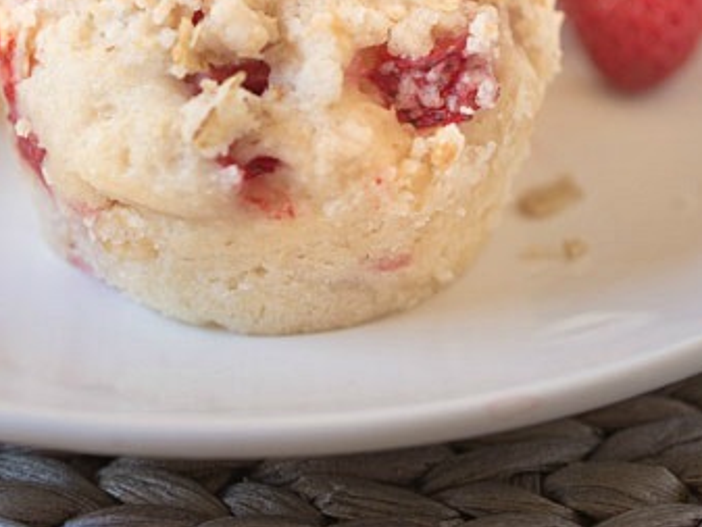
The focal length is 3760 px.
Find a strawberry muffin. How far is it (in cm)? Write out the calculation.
Location: (273, 67)
Opposite edges: (7, 96), (557, 38)
Span in the image = √((557 − 7)² + (96 − 38)²) = 553 px
Actual span ≈ 6.6 cm
Depth = focal length × actual span ÷ span in the image = 3760 × 6.6 ÷ 553 = 44.9 cm
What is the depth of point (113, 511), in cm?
44.4
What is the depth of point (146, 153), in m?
0.44
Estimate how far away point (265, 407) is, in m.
0.43
